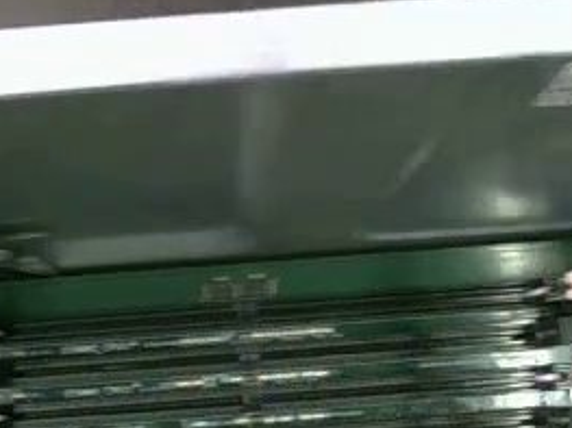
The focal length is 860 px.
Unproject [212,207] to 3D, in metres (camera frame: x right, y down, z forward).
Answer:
(-0.015, -0.001, 0.171)

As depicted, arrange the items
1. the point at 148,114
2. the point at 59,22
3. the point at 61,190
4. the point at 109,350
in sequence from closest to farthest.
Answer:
1. the point at 59,22
2. the point at 148,114
3. the point at 61,190
4. the point at 109,350

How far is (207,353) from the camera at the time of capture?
206 mm

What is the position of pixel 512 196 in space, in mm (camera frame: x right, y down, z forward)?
(45, -3, 176)

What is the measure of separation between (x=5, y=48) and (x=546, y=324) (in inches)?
6.49

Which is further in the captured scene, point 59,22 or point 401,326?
point 401,326

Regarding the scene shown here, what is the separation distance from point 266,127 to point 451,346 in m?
0.11

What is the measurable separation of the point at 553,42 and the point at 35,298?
0.16 m

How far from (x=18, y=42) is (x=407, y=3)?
29 millimetres

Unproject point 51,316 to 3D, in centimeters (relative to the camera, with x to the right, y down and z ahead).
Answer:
(-5.7, 2.5, 20.6)

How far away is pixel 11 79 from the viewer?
64 millimetres

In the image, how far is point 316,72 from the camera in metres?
0.07

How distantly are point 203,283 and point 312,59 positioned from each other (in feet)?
0.49

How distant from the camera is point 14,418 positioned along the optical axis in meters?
0.20

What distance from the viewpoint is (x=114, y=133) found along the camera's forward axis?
123mm

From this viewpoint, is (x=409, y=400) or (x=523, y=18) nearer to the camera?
(x=523, y=18)

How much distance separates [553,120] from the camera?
128 millimetres

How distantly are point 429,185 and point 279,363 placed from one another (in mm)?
67

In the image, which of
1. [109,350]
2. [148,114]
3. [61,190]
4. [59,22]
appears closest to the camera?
[59,22]

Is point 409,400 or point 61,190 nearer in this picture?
point 61,190

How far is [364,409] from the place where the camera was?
0.675 feet

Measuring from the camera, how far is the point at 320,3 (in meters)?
0.07

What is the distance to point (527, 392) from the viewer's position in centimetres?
20.7
